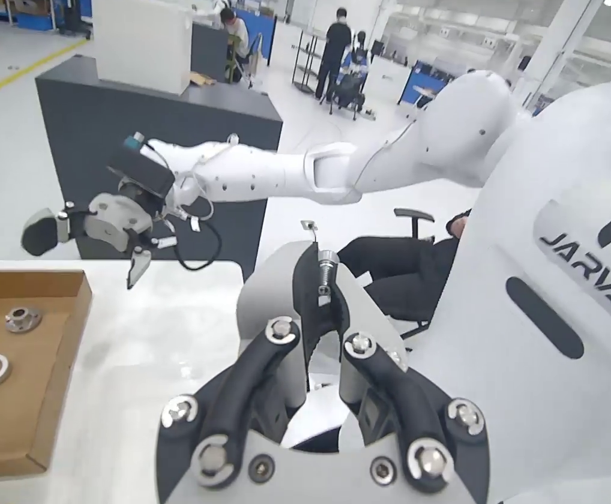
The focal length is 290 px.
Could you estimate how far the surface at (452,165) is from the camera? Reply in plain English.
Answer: Approximately 36 centimetres.
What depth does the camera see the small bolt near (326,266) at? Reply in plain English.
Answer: It's 13 centimetres away.
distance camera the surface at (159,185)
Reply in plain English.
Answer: Depth: 34 centimetres.
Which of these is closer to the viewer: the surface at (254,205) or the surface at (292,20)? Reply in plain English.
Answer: Should be the surface at (254,205).
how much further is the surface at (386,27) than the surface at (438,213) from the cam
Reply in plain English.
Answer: 324 centimetres, approximately.
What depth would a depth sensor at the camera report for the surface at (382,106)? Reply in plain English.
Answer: Roughly 617 centimetres from the viewpoint.
